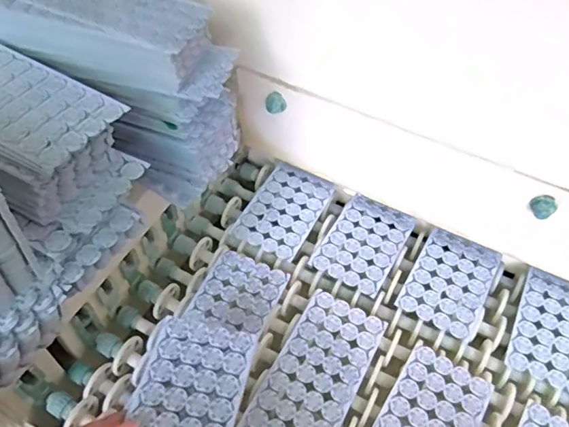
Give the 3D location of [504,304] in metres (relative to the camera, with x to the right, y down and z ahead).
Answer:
(0.245, 0.102, 0.568)

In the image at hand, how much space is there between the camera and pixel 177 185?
525 mm

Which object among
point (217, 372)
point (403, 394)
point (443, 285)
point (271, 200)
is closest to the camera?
point (217, 372)

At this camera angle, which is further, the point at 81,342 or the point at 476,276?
the point at 476,276

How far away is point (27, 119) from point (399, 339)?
40.8cm

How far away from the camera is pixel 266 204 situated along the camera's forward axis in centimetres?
63.5

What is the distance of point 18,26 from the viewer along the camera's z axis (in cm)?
44.9

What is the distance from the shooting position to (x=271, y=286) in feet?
1.845

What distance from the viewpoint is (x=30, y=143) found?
0.375 metres

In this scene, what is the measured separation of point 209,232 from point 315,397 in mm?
239

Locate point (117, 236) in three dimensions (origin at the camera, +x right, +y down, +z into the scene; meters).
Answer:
(-0.136, 0.019, 0.416)

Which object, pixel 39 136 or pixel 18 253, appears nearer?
pixel 18 253

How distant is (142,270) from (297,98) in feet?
0.929

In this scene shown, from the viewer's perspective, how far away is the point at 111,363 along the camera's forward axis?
20.35 inches

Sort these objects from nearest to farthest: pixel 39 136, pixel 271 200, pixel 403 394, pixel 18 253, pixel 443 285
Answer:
pixel 18 253, pixel 39 136, pixel 403 394, pixel 443 285, pixel 271 200

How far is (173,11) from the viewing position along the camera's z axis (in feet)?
1.503

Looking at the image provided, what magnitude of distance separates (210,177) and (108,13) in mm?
175

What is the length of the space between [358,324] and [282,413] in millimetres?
121

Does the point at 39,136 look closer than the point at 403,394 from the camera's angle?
Yes

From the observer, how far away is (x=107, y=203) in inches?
16.09

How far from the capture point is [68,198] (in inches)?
15.56

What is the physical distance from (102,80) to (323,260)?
297 millimetres

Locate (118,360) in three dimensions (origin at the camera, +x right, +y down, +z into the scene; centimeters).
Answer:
(-16.8, 14.8, 51.7)
